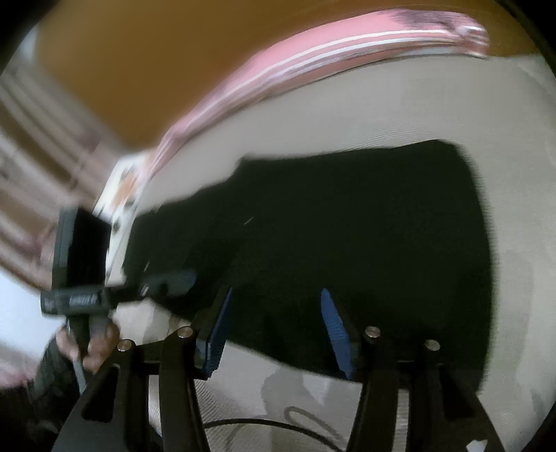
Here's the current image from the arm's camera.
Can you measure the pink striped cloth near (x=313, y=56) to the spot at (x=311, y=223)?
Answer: 367 millimetres
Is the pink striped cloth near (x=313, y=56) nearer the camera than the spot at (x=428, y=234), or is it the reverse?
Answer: the spot at (x=428, y=234)
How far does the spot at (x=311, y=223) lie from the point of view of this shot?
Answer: 209 millimetres
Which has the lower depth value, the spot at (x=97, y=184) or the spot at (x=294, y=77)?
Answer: the spot at (x=294, y=77)
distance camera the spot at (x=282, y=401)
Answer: 147 millimetres
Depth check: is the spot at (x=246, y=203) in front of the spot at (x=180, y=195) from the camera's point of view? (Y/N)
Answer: Y
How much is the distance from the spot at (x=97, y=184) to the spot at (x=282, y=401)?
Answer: 1246 millimetres
